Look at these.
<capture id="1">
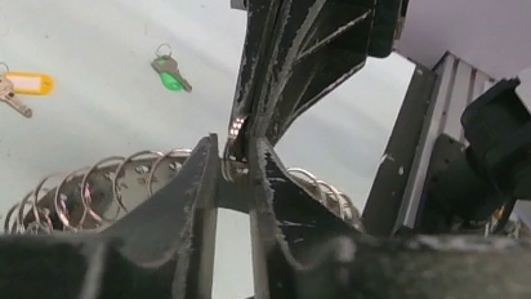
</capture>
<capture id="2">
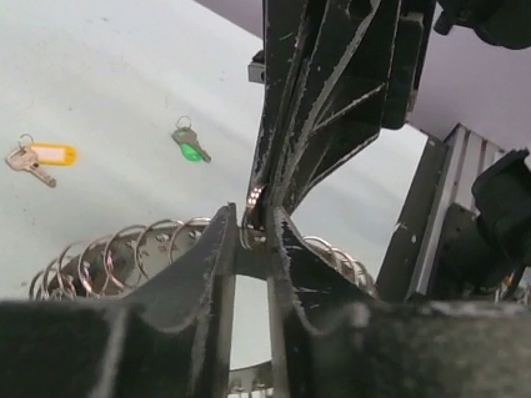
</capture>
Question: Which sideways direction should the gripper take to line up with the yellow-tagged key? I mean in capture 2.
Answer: Left.

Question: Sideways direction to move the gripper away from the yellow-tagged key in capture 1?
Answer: Right.

